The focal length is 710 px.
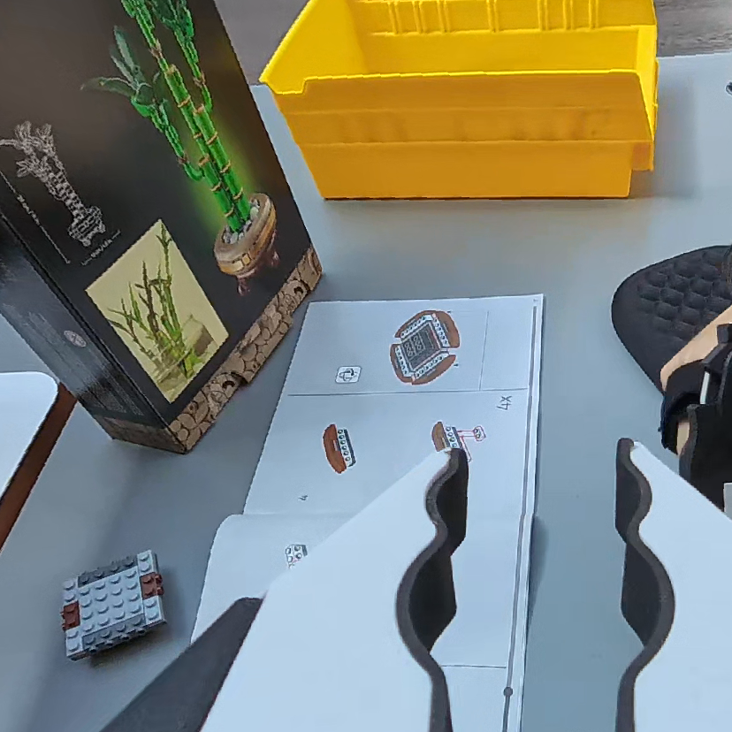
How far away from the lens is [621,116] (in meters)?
0.548

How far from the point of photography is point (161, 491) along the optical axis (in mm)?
482

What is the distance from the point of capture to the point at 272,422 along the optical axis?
0.504m

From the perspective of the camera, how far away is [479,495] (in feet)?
1.351

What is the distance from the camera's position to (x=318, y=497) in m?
0.445

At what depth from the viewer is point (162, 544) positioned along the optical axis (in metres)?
0.450

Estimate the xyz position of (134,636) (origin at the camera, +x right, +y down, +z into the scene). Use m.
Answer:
(-0.118, 0.146, 0.393)

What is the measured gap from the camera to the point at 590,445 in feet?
1.381

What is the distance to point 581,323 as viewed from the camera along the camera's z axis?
19.73 inches

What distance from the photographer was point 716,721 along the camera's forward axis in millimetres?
63
